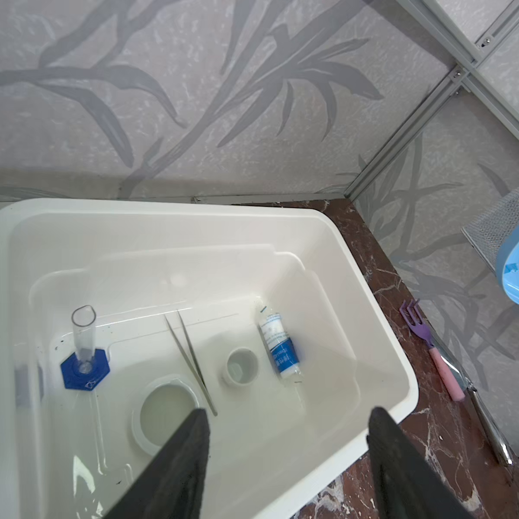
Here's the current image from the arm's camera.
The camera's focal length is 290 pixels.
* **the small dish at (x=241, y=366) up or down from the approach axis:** down
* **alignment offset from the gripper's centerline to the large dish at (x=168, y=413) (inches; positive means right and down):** -5.1, 7.8
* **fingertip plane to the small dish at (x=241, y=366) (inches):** 9.3
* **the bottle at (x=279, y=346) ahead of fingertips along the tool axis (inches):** 10.3
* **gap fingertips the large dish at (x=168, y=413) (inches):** 11.1
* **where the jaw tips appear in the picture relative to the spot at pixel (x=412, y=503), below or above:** above
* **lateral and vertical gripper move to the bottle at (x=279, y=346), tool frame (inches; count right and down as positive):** -0.4, 8.1
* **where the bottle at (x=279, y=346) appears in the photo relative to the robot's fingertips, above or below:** above
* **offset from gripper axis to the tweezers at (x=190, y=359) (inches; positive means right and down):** -4.8, 7.3
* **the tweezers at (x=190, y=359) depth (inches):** 14.5
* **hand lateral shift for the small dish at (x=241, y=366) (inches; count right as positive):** -2.4
